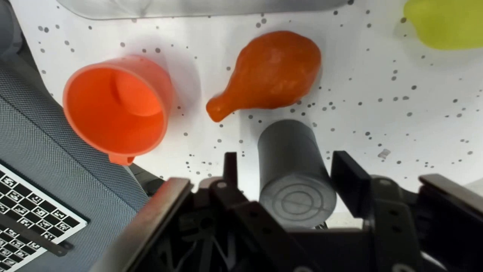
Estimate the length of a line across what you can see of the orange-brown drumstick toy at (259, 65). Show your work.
Real span ≈ 4.1 cm
Edge pixels: (253, 38), (269, 108)
Apparent span = √((269 - 253)² + (108 - 38)²) = 72 px
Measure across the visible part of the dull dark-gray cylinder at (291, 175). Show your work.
Real span ≈ 4.0 cm
Edge pixels: (260, 187), (323, 164)
Apparent span = √((323 - 260)² + (187 - 164)²) = 67 px
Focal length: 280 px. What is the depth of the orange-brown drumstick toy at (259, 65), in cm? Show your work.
Depth = focal length · real span / apparent span = 280 · 4.1 / 72 = 15.9 cm
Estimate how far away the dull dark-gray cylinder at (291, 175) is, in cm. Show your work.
Depth = focal length · real span / apparent span = 280 · 4.0 / 67 = 16.7 cm
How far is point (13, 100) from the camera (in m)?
0.32
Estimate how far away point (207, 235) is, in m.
0.12
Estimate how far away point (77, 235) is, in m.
0.44
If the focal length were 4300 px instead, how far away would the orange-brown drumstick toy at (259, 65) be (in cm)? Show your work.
Depth = focal length · real span / apparent span = 4300 · 4.1 / 72 = 244.9 cm
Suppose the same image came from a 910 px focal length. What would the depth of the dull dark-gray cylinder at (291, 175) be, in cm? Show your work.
Depth = focal length · real span / apparent span = 910 · 4.0 / 67 = 54.3 cm
